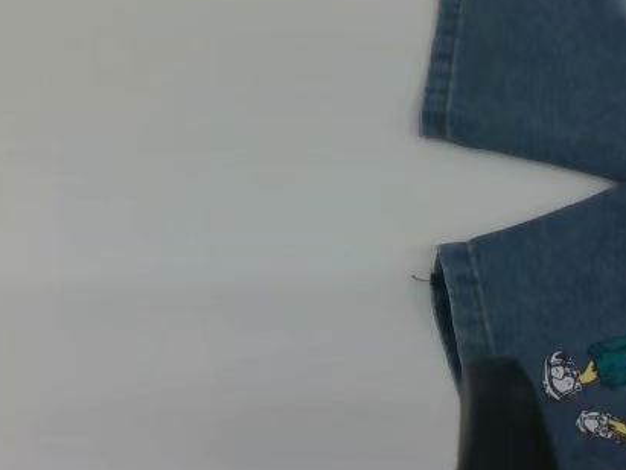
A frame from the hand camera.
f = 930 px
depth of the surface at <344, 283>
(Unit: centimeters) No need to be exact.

51 cm.

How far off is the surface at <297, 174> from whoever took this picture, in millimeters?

551 mm.

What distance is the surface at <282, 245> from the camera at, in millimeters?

522 mm.

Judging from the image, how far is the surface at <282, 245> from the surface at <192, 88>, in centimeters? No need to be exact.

14 cm.

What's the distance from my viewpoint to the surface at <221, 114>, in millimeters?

579 mm.

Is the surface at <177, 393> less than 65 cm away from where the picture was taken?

Yes.

